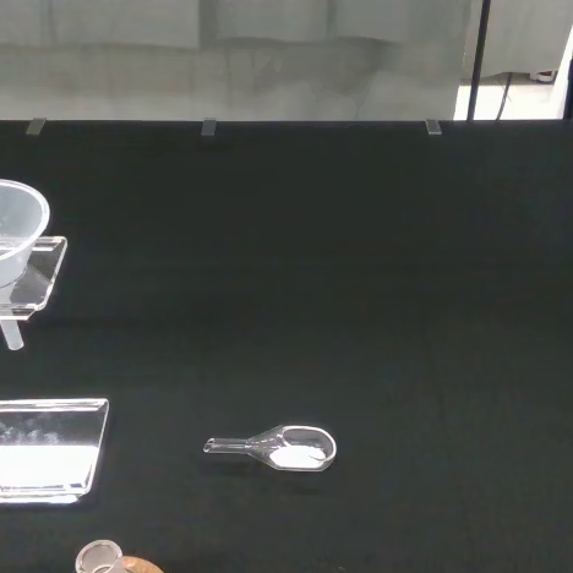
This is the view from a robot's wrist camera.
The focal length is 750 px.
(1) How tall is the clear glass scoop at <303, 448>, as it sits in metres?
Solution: 0.020 meters
